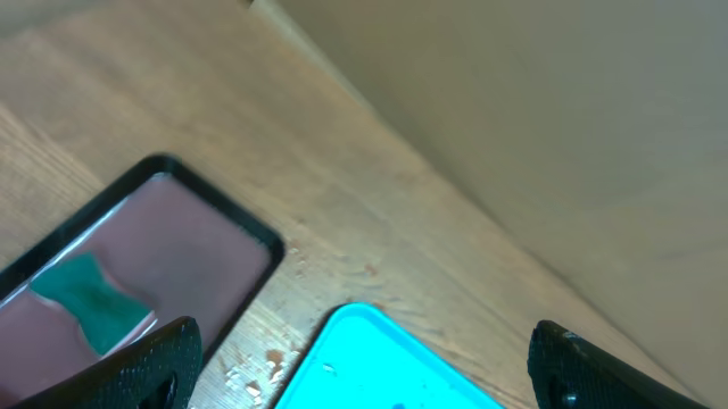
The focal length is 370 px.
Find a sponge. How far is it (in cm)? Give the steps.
Location: (72, 284)
Endpoints: (54, 266), (127, 335)
Apparent size = sqrt((127 - 54)^2 + (335 - 266)^2) = 100 px
True size ≈ 9.4 cm
Depth = focal length * true size / apparent size = 370 * 9.4 / 100 = 34.8 cm
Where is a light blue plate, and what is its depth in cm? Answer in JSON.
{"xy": [367, 369], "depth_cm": 45.4}
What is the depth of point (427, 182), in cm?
63.8
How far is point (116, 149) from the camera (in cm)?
42.0
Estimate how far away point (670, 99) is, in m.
0.41
